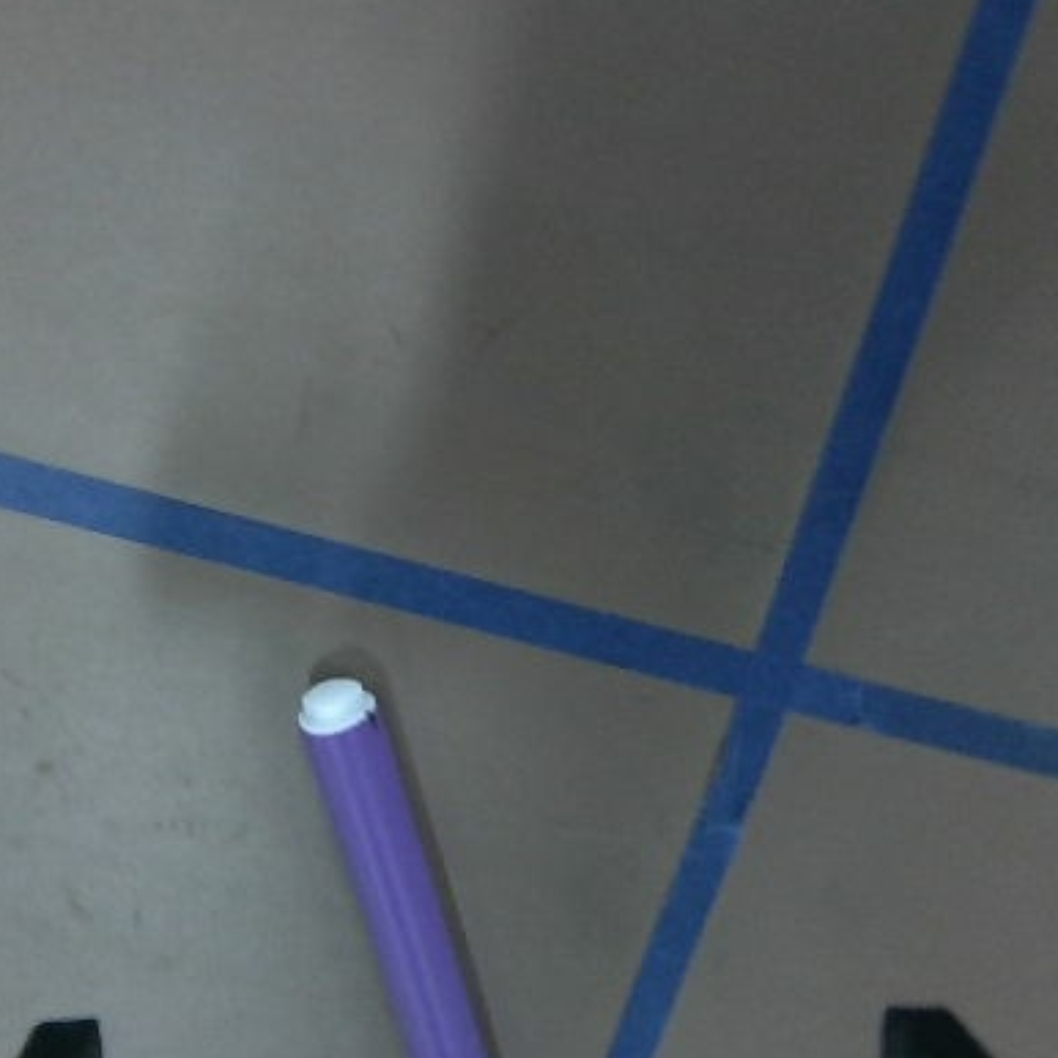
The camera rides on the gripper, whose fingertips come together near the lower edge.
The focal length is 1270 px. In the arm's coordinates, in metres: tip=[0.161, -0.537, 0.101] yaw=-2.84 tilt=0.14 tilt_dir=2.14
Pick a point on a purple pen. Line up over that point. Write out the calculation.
Purple pen: pixel (412, 966)
Where the gripper would land: (432, 759)
Gap right in the picture ≈ -0.005 m
Gap up in the picture ≈ -0.041 m
Picture right, in the arm's axes = (cos(yaw), sin(yaw)) = (cos(-2.84), sin(-2.84)) = (-0.955, -0.297)
Picture up, in the arm's axes = (-sin(yaw), cos(yaw)) = (0.297, -0.955)
Move = gap right * picture right + gap up * picture up = -0.005 * (-0.955, -0.297) + (-0.041) * (0.297, -0.955) = (-0.007, 0.041) m
Goal = tip + move = (0.161, -0.537) + (-0.007, 0.041) = (0.154, -0.496) m
Length of the move = sqrt((-0.007)^2 + 0.041^2) = 0.042 m
Lined up to begin with (within 0.02 m)? 0.042 >= 0.02, so no
